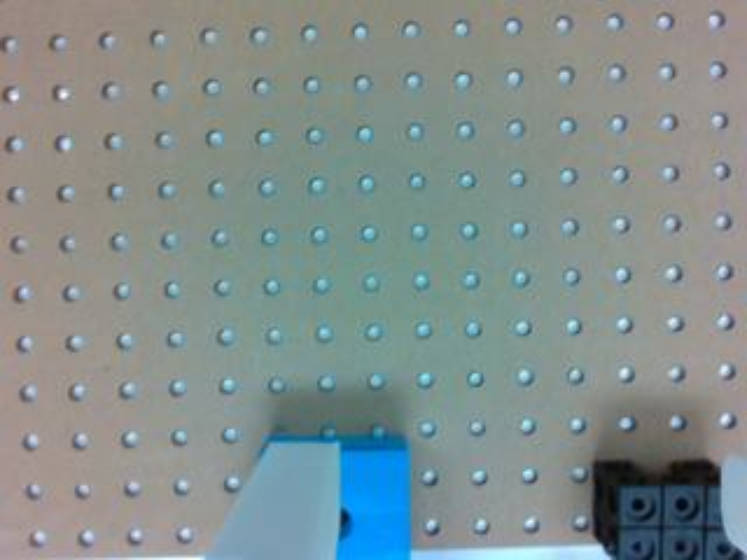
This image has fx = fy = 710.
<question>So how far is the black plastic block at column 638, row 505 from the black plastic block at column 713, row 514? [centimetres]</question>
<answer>3.2</answer>
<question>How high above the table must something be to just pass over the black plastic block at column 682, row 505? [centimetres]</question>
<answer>3.8</answer>
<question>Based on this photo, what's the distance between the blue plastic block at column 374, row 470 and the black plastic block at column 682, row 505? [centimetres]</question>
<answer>14.0</answer>
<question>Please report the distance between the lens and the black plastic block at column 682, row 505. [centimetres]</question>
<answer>32.6</answer>
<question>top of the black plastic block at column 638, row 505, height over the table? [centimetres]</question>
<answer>3.7</answer>
